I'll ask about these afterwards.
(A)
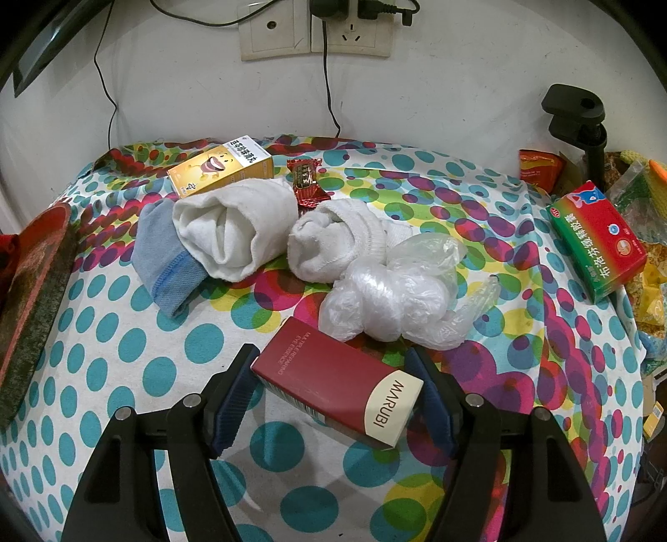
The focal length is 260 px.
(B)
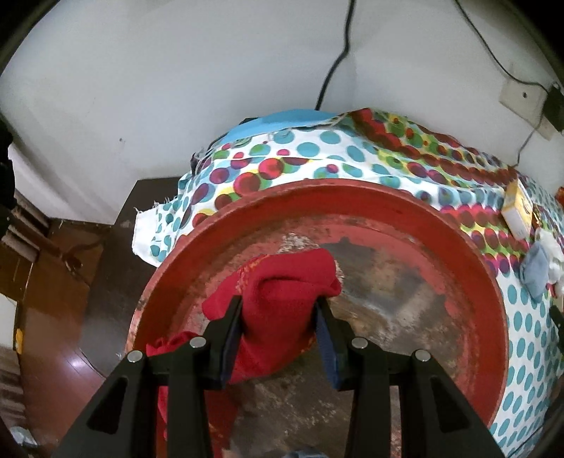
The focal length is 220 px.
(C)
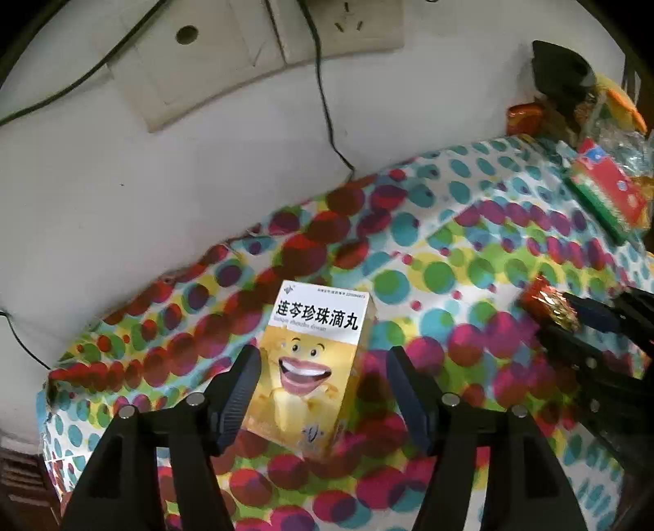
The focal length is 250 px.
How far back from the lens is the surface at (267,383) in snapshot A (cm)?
Roughly 9.6 cm
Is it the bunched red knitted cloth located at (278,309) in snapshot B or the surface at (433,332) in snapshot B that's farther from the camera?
The surface at (433,332) in snapshot B
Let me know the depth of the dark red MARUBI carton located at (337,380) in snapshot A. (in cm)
Roughly 8.8 cm
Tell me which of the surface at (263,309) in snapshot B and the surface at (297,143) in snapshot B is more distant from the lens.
The surface at (297,143) in snapshot B
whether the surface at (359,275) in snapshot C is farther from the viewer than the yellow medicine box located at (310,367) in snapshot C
Yes
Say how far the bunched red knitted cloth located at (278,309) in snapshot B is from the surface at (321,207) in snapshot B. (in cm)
Roughly 11.4 cm
